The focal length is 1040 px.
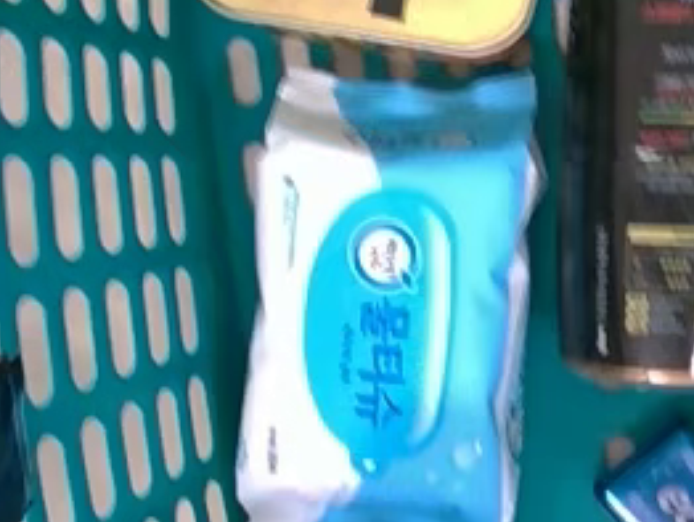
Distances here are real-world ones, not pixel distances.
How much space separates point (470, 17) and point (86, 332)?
0.437ft

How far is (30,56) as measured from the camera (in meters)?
0.264

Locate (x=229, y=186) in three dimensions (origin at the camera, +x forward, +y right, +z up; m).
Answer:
(0.348, -0.038, 0.024)

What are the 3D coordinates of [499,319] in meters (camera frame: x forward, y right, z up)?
(0.294, 0.044, -0.017)

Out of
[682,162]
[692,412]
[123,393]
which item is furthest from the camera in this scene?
[692,412]

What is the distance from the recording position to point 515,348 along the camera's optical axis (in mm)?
301

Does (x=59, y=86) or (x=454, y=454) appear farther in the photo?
(x=454, y=454)

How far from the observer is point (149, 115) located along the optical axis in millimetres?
316

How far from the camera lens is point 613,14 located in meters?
0.264

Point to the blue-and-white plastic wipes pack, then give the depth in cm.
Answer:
(385, 319), 29.6 cm

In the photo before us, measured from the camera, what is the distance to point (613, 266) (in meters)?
0.272

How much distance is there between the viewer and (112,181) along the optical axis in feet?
0.959

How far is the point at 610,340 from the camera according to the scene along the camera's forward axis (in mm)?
276

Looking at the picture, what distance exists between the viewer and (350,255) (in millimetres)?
297

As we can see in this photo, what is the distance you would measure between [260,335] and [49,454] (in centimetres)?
7.5

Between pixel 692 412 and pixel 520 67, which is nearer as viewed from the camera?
pixel 520 67

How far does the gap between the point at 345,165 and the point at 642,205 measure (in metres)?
0.084
